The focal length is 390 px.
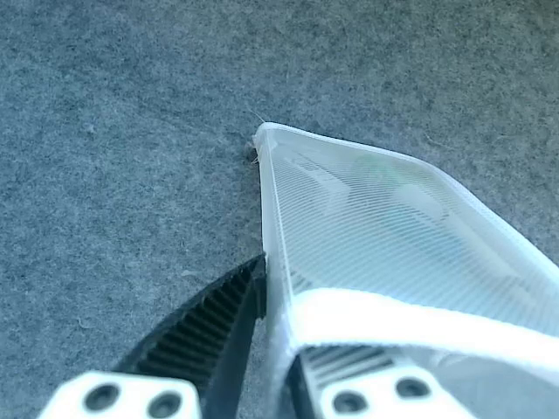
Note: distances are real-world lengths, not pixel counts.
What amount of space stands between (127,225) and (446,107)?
0.250m

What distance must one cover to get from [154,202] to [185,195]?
0.073 feet

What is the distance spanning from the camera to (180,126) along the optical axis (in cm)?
28.6

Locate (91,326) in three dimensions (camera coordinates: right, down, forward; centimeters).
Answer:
(-12.6, 7.9, 26.7)

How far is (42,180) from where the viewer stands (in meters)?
0.276

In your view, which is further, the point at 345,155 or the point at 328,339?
the point at 345,155

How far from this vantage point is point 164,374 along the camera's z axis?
3.30 inches

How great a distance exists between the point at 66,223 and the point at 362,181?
0.203 metres

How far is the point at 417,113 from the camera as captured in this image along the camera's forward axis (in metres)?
0.298

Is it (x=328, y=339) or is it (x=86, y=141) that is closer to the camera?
(x=328, y=339)

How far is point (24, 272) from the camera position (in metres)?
0.268

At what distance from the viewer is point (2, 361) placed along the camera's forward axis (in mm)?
260

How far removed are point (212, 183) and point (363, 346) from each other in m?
0.207

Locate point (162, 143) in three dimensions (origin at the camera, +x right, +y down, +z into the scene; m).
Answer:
(-0.083, -0.047, 0.284)

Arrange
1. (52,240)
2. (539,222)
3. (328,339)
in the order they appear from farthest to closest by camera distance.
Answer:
(539,222)
(52,240)
(328,339)

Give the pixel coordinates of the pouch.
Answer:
(376, 219)

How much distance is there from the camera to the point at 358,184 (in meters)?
0.252

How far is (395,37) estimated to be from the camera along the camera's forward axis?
30.3cm
